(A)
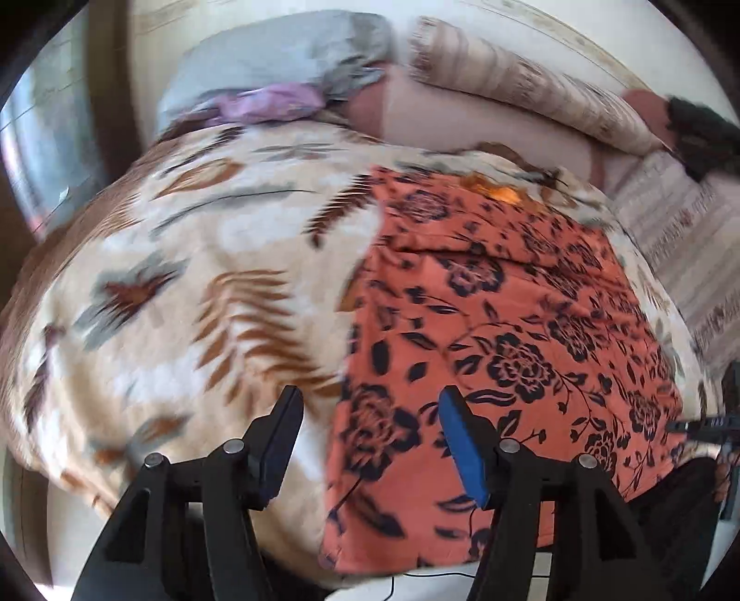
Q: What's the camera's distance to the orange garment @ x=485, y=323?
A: 0.26 metres
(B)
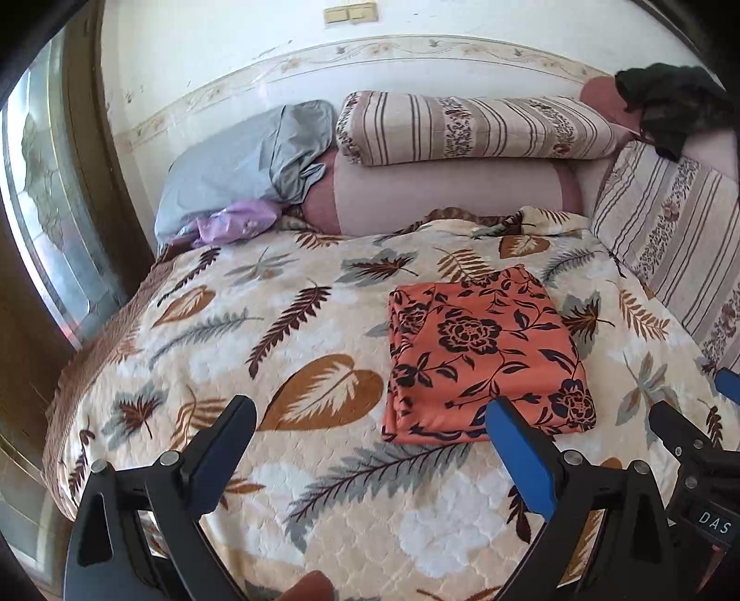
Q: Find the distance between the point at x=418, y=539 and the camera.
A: 0.20 metres
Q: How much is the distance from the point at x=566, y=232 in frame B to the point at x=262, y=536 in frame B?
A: 0.87 metres
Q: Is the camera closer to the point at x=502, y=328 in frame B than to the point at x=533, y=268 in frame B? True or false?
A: True
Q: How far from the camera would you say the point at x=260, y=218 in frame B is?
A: 0.67 metres
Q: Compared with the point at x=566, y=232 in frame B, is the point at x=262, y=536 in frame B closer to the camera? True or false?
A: True
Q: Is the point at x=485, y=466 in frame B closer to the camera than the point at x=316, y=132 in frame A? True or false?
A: True
